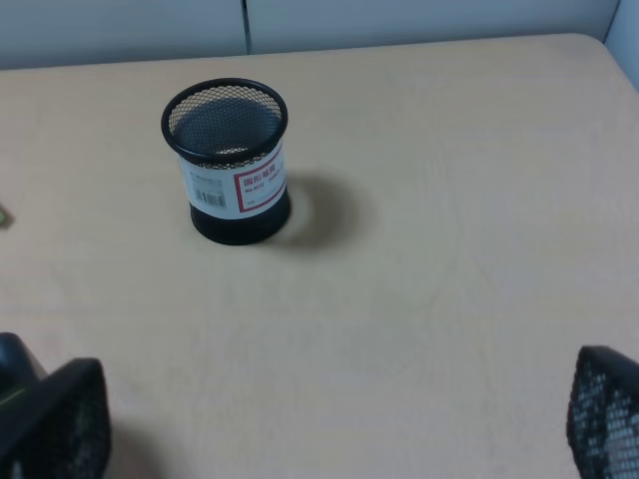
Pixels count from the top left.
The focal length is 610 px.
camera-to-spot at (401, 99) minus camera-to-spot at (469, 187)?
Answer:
3.1 inches
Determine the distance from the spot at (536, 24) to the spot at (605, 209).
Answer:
10.5 inches
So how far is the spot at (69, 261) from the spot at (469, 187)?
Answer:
13.0 inches
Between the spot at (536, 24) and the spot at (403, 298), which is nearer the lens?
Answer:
the spot at (403, 298)
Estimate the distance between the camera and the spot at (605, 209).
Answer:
19.8 inches
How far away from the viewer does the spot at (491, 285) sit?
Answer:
17.9 inches
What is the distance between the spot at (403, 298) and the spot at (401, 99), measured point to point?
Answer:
9.4 inches
